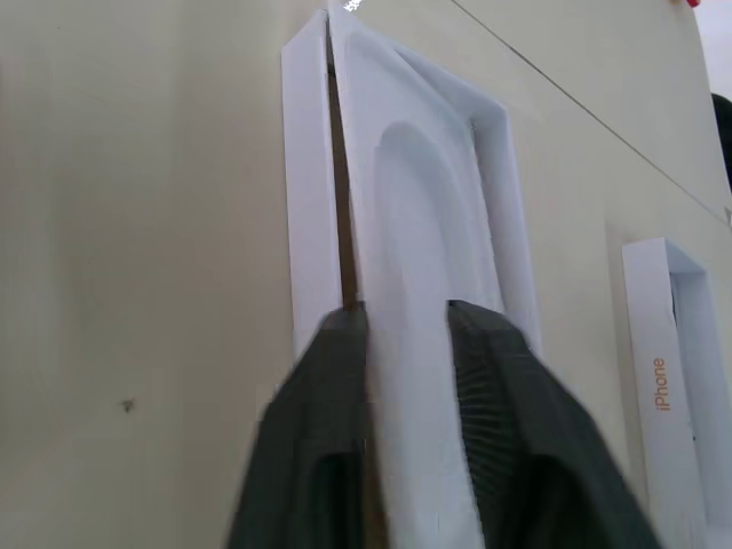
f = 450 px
Report the depth value at pixel (176, 211).
[A] 107 millimetres
[B] 180 millimetres
Answer: A
Report the depth value at pixel (415, 232).
[A] 71 millimetres
[B] 101 millimetres
[C] 145 millimetres
Answer: C
Report the depth value at pixel (78, 320).
[A] 51 millimetres
[B] 90 millimetres
[C] 156 millimetres
Answer: B
Report the depth value at pixel (494, 61).
[A] 233 millimetres
[B] 124 millimetres
[C] 66 millimetres
Answer: A
Report the depth value at pixel (76, 119).
[A] 154 millimetres
[B] 97 millimetres
Answer: B
